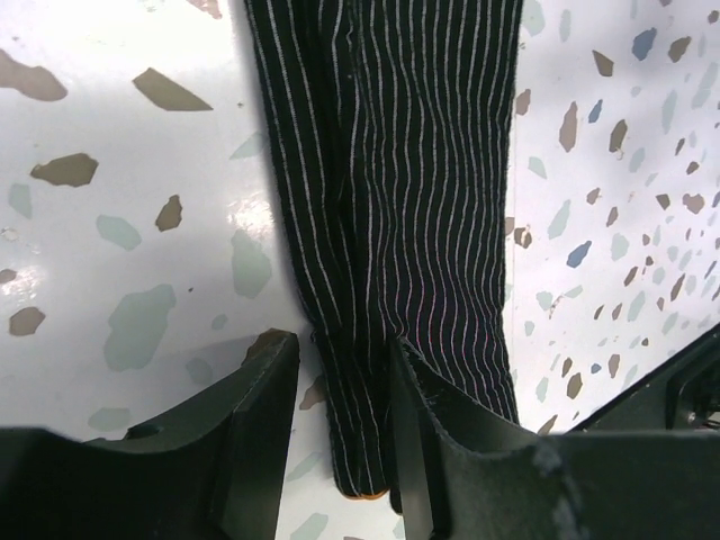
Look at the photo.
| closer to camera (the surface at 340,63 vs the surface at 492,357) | the surface at 340,63 |
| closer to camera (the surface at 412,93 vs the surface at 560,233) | the surface at 412,93 |
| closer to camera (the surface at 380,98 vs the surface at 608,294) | the surface at 380,98 |
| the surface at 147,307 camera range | 12.4 centimeters |
